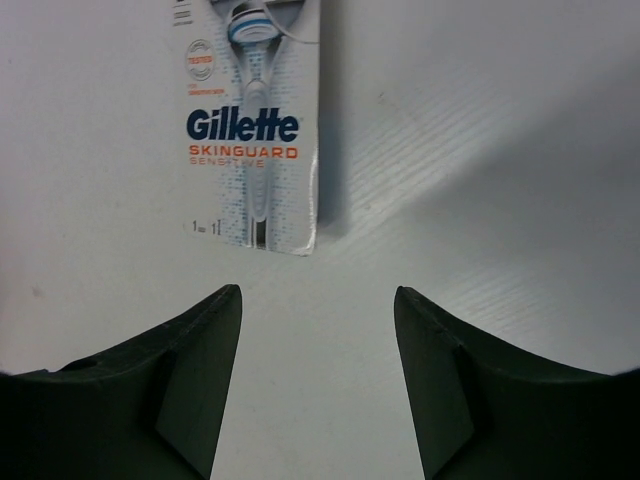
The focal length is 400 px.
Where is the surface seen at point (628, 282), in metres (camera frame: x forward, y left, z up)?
(0.180, -0.143, -0.020)

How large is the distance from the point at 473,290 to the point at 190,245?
0.681 feet

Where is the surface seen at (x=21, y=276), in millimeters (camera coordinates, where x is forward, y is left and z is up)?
(447, 341, -43)

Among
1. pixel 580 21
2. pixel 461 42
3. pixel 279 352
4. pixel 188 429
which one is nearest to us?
pixel 188 429

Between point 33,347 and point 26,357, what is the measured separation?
1.22 inches

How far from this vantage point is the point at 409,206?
0.719 feet

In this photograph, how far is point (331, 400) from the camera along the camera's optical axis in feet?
0.916

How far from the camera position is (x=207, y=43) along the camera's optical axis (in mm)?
231

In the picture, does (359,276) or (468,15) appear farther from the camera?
(359,276)

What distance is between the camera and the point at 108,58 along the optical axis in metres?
0.299

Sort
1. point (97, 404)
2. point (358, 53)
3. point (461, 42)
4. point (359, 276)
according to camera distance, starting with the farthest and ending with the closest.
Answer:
point (359, 276)
point (358, 53)
point (461, 42)
point (97, 404)

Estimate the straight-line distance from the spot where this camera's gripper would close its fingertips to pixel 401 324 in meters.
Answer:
0.036

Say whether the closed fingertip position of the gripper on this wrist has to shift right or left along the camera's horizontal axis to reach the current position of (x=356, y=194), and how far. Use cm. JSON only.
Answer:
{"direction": "right", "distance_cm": 2.6}

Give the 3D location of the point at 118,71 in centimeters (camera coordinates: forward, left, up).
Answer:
(29.7, 15.2, 12.7)

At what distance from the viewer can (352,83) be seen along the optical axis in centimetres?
21.7

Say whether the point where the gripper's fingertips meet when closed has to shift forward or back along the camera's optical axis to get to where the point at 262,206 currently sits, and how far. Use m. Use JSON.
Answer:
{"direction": "forward", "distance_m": 0.090}

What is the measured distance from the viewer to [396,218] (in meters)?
0.224

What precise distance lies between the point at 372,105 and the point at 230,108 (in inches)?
3.32

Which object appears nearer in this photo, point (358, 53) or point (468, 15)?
point (468, 15)

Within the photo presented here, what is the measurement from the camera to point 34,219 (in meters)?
0.404

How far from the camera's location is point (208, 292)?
1.019 ft

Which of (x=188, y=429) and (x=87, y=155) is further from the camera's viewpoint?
(x=87, y=155)

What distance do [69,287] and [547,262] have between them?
0.430 meters

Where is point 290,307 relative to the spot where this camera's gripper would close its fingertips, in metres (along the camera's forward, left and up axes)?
(0.126, 0.016, -0.029)

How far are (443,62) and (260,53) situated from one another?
0.098m

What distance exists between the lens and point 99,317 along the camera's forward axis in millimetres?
393

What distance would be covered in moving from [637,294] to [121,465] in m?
0.213
